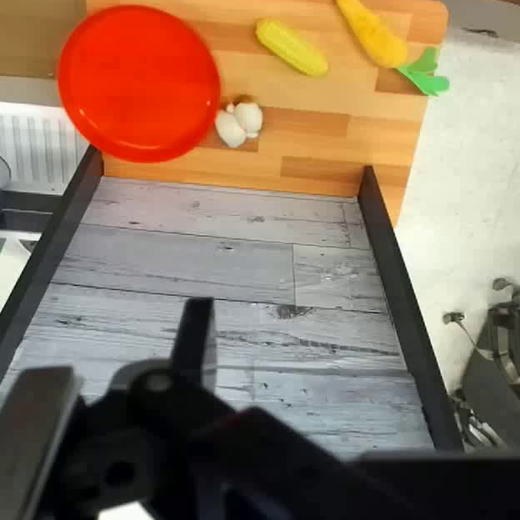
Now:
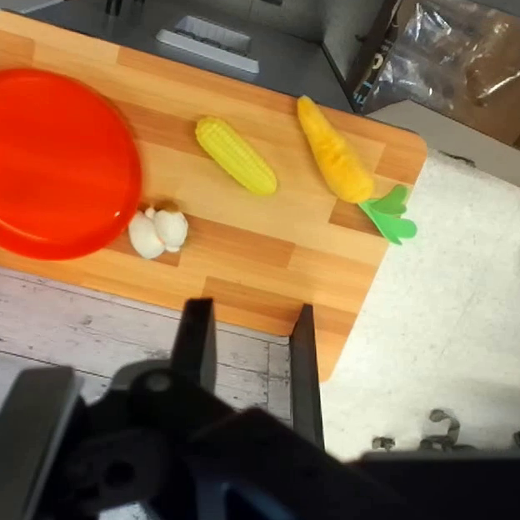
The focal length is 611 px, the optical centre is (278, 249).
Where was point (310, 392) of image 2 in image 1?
[386, 232]
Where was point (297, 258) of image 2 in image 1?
[353, 127]
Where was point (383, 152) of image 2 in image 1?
[411, 20]
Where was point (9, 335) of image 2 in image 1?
[142, 219]
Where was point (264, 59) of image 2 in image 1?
out of view
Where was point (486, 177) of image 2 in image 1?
[511, 50]
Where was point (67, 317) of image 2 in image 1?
[181, 202]
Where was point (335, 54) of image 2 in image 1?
out of view
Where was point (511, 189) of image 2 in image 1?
out of view
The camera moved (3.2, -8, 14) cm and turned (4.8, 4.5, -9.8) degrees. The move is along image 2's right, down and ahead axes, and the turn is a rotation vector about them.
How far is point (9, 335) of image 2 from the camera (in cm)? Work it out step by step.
Match in image 1: (142, 219)
Lens distortion: small
Corrected for the turn = (142, 219) rotated by (-4.8, -4.5, 9.8) degrees = (94, 243)
Disparity in y = 243 - 335 = -92 px
Pixels from centre = 243 - 249 = -6 px
Depth = (focal length · move down - pixels from centre · move ahead) / disparity = (611 · (-8) - (-6) · 14) / (-92) = (-4888 - (-84)) / (-92) = -4804 / (-92) = 52.2 cm
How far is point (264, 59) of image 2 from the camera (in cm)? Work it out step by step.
Match in image 1: out of view, so can't triangulate
Estimated depth ≈ 70.4 cm
